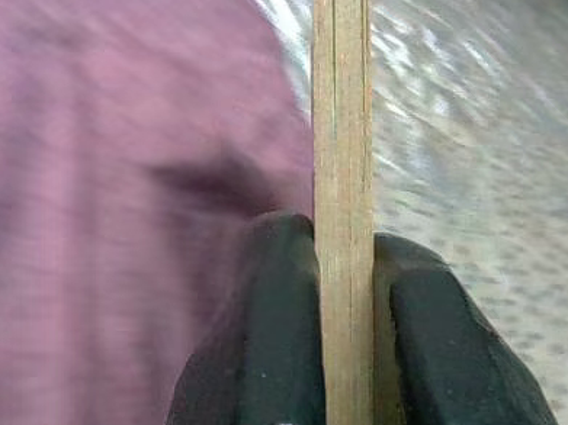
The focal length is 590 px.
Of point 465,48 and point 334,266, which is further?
point 465,48

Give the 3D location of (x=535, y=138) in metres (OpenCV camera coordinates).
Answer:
(0.251, -0.074, 0.584)

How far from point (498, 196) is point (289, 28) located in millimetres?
240

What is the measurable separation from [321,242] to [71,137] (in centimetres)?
14.8

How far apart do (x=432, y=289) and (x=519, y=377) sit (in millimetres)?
14

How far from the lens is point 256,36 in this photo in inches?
16.66

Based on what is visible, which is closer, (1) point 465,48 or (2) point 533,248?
(2) point 533,248

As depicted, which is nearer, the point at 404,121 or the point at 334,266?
the point at 334,266

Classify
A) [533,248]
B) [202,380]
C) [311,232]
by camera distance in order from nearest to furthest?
1. [202,380]
2. [311,232]
3. [533,248]

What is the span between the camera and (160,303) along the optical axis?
205 mm

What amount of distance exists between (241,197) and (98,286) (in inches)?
3.57

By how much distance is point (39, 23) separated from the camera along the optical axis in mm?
342

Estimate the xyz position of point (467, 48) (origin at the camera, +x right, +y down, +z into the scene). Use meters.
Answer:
(0.220, -0.197, 0.706)

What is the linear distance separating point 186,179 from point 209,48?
0.171 metres

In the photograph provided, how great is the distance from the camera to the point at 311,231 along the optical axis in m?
0.090

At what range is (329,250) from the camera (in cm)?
8.4

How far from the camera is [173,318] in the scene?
0.206 meters

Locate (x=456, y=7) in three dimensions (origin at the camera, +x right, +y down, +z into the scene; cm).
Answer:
(24.2, -28.6, 82.0)

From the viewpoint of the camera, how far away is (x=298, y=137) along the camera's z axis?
1.163ft

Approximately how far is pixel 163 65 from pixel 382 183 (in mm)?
194

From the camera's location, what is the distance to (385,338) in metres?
0.073

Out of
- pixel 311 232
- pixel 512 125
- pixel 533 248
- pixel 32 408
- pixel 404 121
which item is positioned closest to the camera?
pixel 311 232

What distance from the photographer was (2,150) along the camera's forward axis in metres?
0.184
